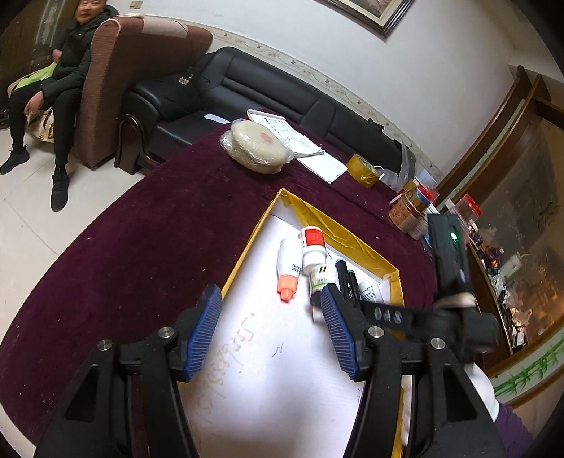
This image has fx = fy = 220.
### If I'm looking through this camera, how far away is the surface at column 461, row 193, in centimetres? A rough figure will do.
130 centimetres

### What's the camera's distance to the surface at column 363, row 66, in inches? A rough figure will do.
50 inches

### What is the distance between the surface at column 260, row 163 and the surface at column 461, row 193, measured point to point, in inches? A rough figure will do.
68 inches

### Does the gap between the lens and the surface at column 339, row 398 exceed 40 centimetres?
No

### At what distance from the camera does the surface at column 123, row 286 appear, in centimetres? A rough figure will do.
14 centimetres

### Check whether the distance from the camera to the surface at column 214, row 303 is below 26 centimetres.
Yes

